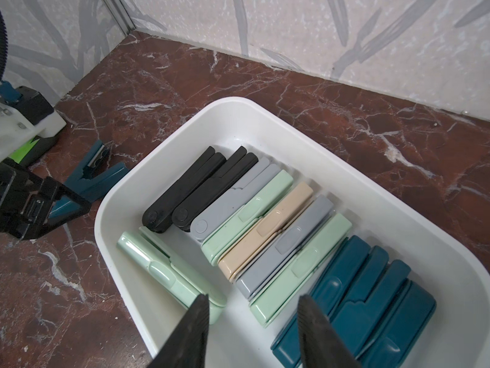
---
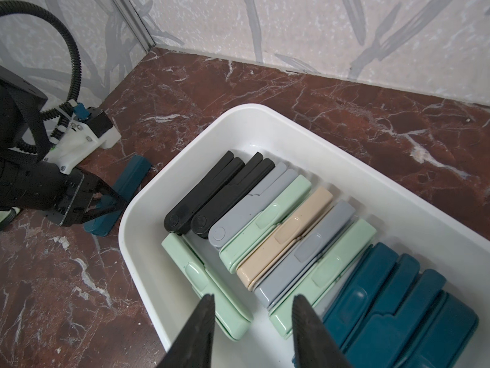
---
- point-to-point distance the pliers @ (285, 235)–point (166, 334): 148 millimeters
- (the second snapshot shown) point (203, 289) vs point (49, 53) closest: point (203, 289)
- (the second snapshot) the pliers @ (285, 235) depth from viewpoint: 237 millimeters
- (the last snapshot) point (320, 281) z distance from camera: 209 millimeters
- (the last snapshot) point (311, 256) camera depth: 221 millimeters
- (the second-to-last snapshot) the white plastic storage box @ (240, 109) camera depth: 301 millimeters
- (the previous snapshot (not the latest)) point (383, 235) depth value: 233 millimeters
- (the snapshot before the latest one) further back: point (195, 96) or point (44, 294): point (195, 96)
